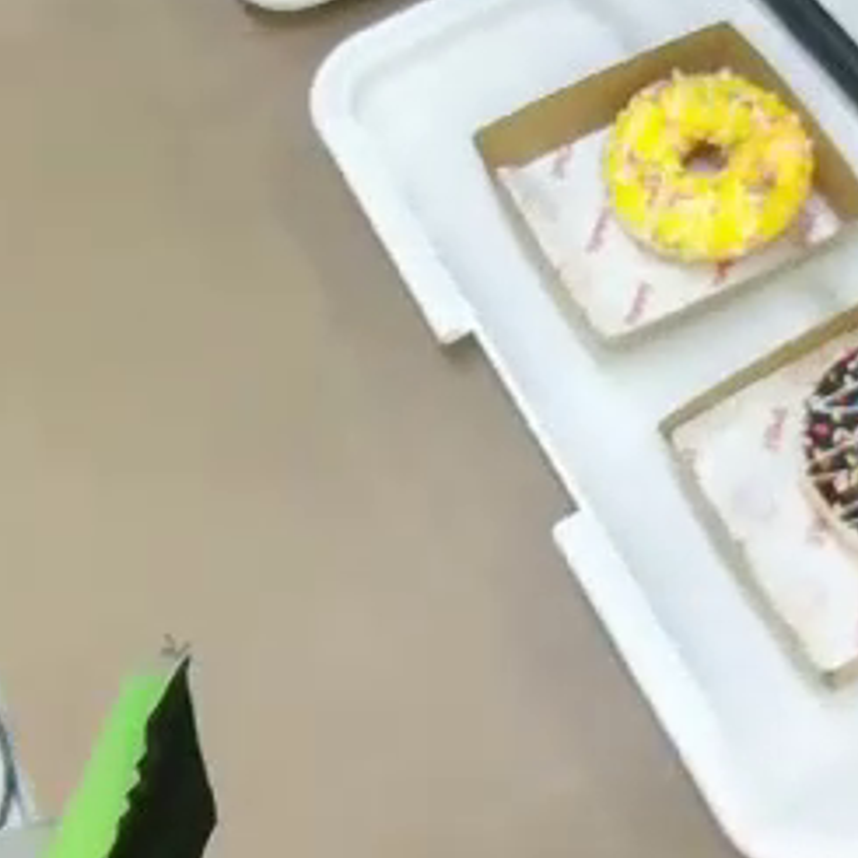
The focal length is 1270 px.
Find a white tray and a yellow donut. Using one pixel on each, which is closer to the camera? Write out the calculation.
White tray: at (782, 751), depth: about 46.8 cm
Yellow donut: at (705, 169), depth: about 57.7 cm
Depths: 46.8 < 57.7
Closer: white tray
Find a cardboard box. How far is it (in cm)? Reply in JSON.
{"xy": [845, 611], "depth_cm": 49.0}
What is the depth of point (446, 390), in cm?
56.7
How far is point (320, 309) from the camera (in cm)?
59.5
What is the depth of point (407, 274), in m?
0.564
